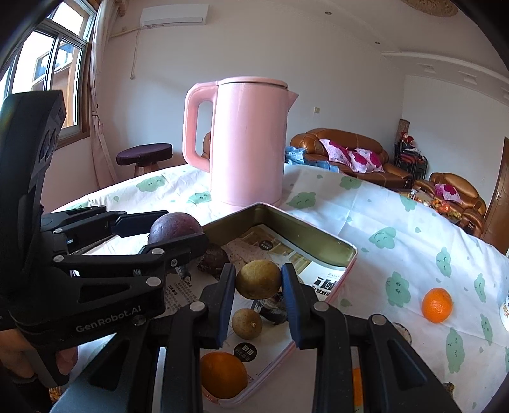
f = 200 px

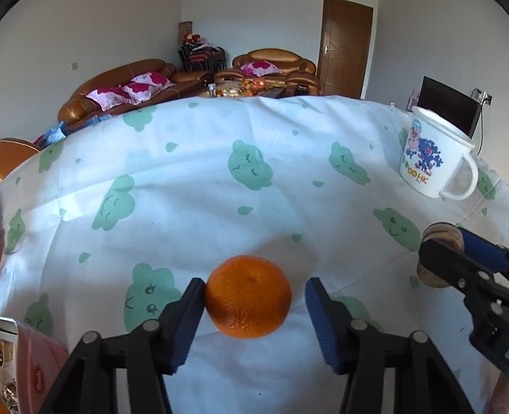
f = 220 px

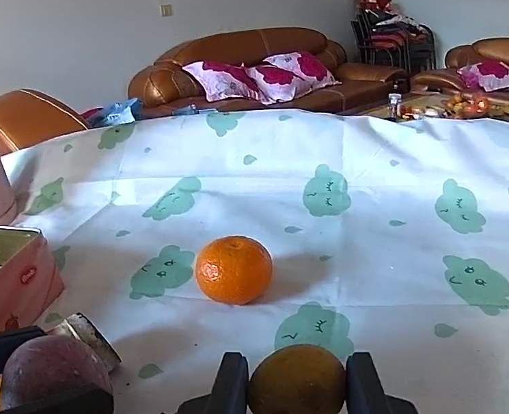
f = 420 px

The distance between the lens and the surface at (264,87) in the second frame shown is 177cm.
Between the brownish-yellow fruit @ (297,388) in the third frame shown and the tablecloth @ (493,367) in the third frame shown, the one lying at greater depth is the tablecloth.
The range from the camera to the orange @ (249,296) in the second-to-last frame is 10cm.
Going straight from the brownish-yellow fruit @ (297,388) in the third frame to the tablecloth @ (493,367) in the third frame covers 14cm.
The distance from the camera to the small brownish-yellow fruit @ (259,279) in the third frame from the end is 11cm.
